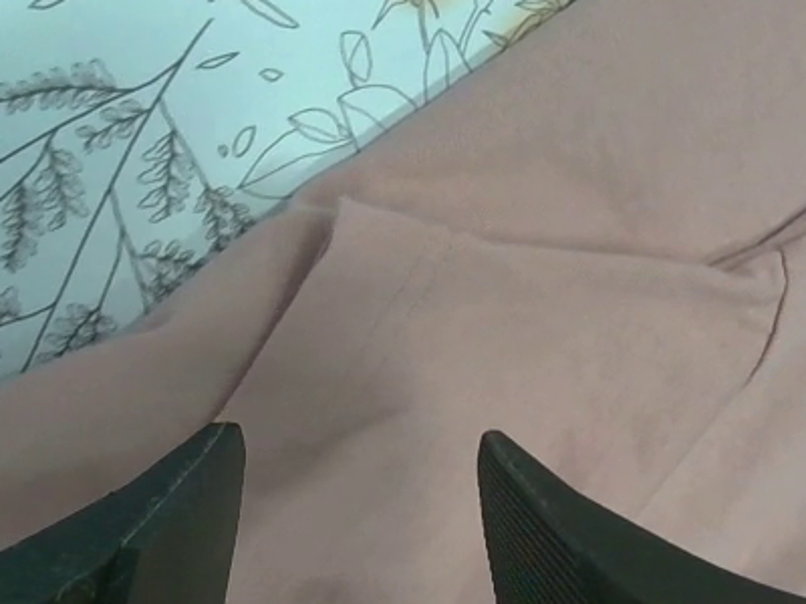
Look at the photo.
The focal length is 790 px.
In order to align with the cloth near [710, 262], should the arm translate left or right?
Right
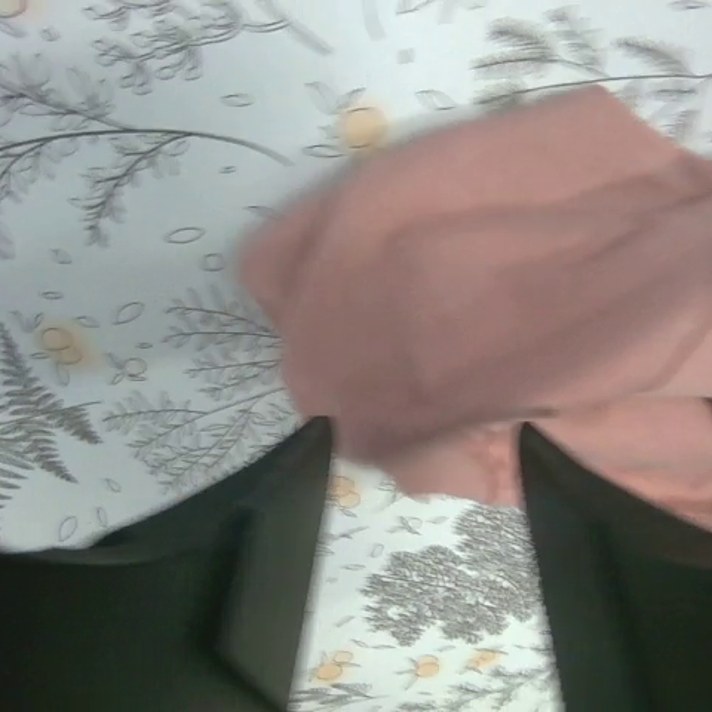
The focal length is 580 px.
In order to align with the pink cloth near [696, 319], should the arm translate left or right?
Right
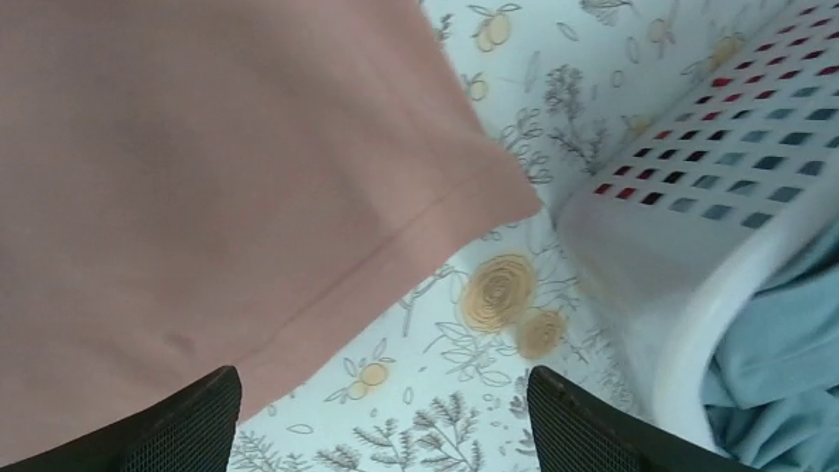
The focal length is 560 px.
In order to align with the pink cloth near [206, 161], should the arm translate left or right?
Left
